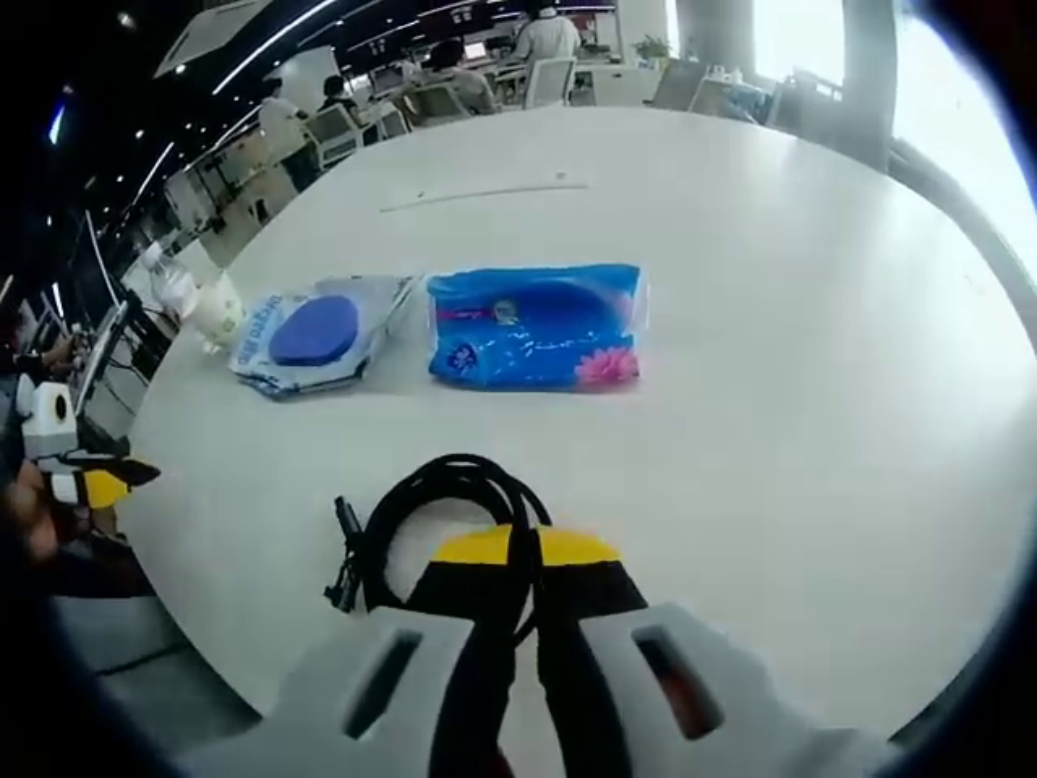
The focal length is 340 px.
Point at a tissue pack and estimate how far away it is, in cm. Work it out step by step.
Position in the image: (533, 326)
Endpoints: (431, 327), (639, 327)
Size in the image = 639 - 431 = 208 px
True size ≈ 13.0 cm
Distance = focal length · true size / size in the image = 340 · 13.0 / 208 = 21.2 cm
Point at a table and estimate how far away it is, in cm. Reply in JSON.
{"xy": [810, 326], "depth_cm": 19.5}
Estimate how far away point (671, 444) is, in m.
0.169
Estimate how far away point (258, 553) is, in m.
0.161
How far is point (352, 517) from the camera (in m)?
0.160
